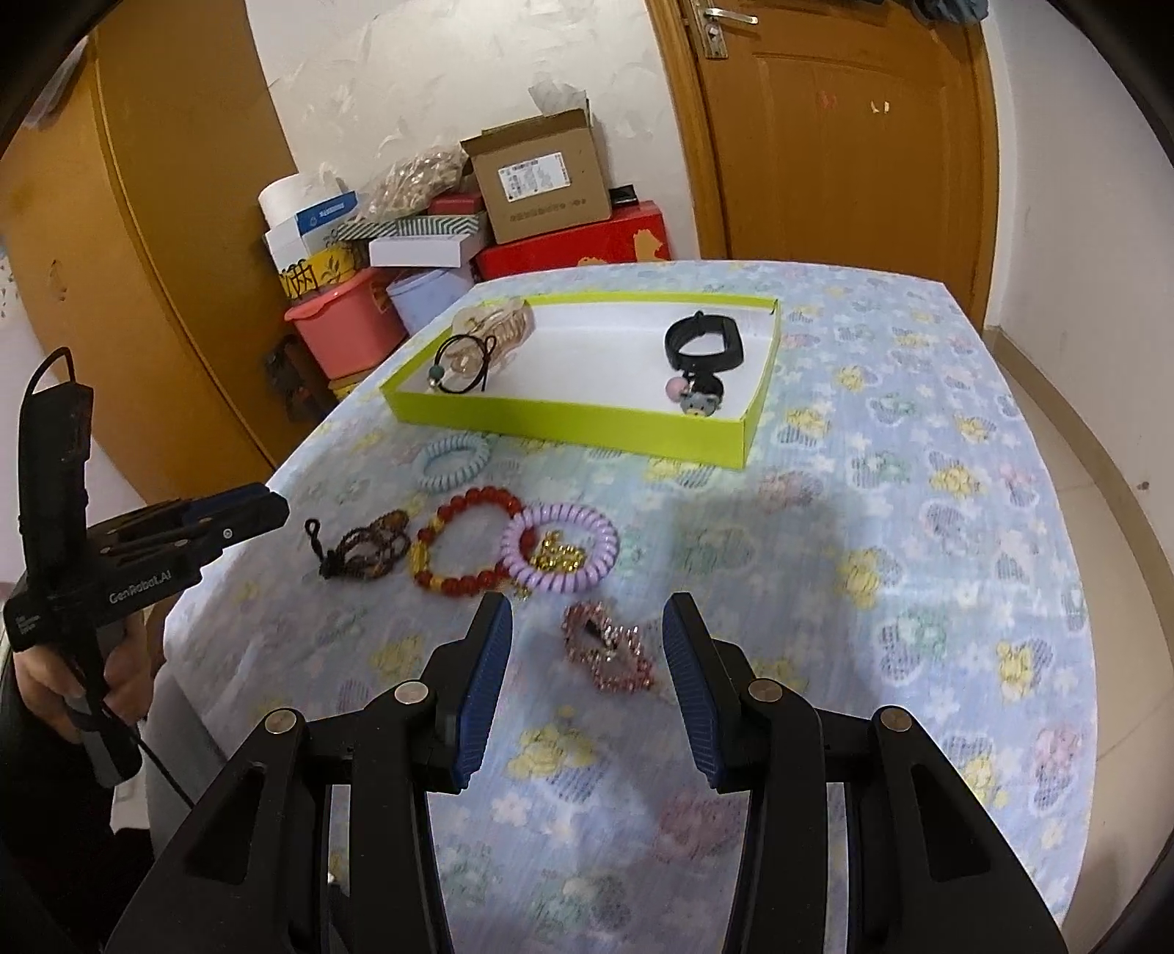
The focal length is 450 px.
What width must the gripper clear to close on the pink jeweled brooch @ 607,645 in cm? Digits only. 2.9
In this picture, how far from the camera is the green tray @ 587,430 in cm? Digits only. 25.4
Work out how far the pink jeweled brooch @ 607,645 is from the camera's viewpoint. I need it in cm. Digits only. 17.7
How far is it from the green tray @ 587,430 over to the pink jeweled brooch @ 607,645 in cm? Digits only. 12.4
